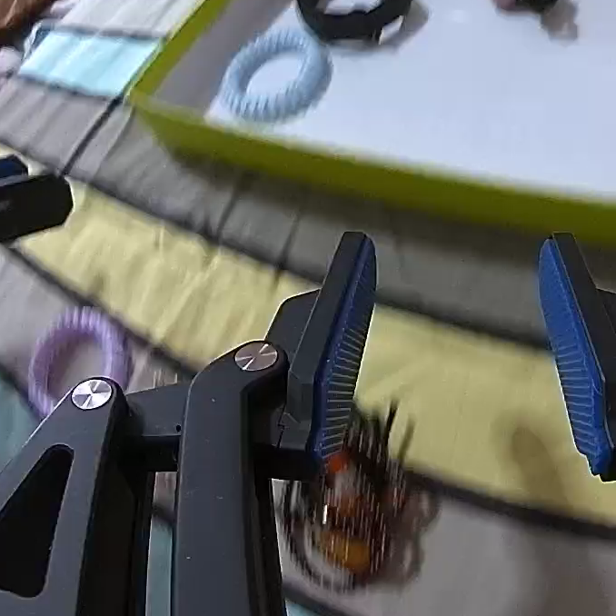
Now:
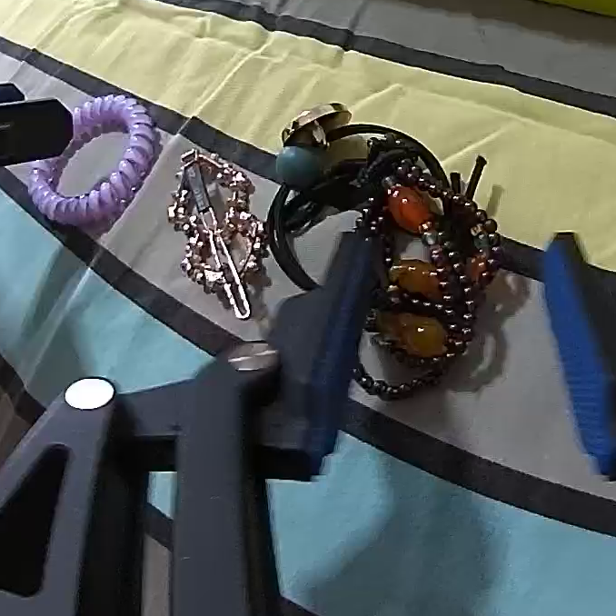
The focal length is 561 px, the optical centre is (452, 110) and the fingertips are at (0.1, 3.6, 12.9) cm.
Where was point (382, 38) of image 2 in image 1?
[312, 260]
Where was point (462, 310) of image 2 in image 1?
[380, 535]
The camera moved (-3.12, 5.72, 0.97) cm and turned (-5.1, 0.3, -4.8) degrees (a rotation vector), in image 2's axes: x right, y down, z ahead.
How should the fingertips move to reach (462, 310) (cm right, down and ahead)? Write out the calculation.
Match in image 1: (380, 535)
Lens distortion: too large to triangulate
Depth ≈ 11.6 cm
Right of the camera ≈ 0.2 cm
Down from the camera ≈ 4.3 cm
From the fingertips = (right, down, depth) - fingertips = (0.2, 4.3, 11.6) - (0.1, 3.6, 12.9) = (0.1, 0.7, -1.3) cm
Would closing now pinch that exact spot? yes
